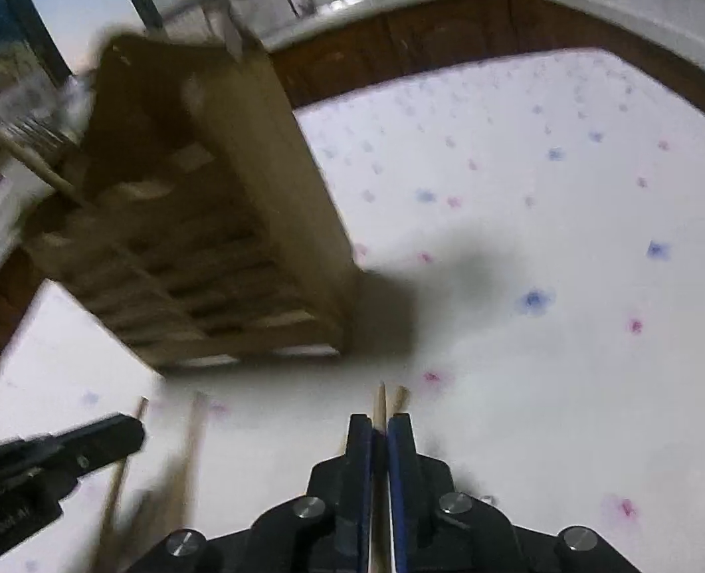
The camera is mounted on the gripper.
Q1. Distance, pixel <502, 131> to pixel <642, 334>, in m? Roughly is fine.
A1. around 0.21 metres

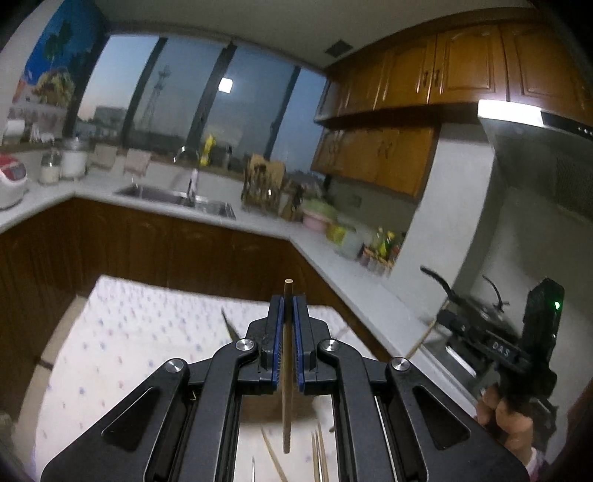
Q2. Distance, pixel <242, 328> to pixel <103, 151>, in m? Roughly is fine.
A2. around 1.77 metres

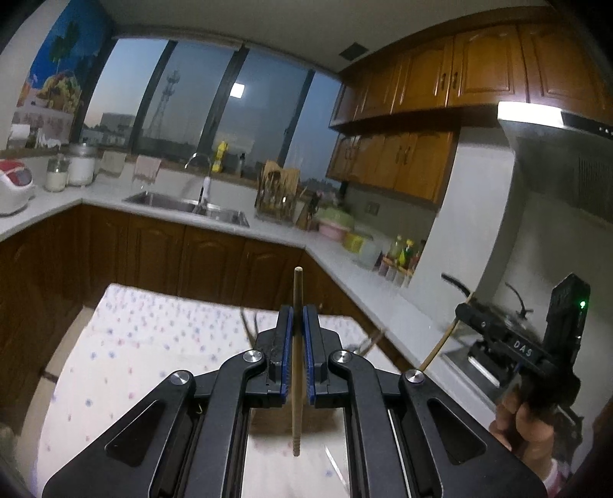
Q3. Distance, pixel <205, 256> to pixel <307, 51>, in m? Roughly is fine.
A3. around 1.80 metres

